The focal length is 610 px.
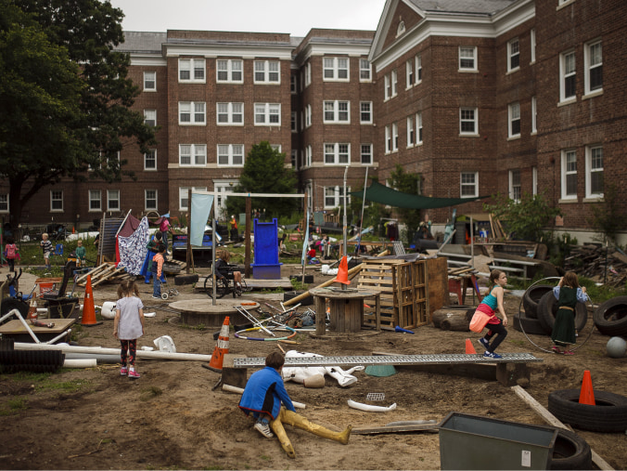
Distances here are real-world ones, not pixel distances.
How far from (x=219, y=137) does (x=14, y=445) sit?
164 ft

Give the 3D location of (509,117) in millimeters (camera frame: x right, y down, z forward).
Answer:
(11107, -6669, 34131)

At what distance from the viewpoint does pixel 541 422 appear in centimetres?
761

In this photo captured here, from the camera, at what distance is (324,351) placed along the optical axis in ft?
37.0

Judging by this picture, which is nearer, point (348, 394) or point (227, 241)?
point (348, 394)

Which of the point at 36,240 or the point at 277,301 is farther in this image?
the point at 36,240

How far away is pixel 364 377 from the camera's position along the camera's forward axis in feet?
32.4

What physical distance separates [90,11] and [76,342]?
33613 mm

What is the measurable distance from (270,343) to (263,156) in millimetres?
39601

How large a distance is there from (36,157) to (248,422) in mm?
30025

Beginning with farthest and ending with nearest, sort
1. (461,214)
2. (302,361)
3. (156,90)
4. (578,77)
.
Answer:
1. (156,90)
2. (461,214)
3. (578,77)
4. (302,361)

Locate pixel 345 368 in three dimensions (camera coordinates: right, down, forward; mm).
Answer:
(536, 2219, 10126)

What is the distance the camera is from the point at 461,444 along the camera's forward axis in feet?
16.3

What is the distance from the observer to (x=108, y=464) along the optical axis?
19.3ft

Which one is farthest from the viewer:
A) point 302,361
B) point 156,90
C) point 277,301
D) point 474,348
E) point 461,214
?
point 156,90

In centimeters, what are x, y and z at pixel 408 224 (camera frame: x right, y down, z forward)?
(572, -67, 3633)

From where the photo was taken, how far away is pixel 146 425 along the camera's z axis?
280 inches

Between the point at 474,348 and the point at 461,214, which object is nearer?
the point at 474,348

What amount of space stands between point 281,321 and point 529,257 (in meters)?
12.1

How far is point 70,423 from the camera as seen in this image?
707cm

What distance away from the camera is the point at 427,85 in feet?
118

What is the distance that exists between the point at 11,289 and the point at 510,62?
94.7 feet

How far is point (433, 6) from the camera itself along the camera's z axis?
35936 millimetres
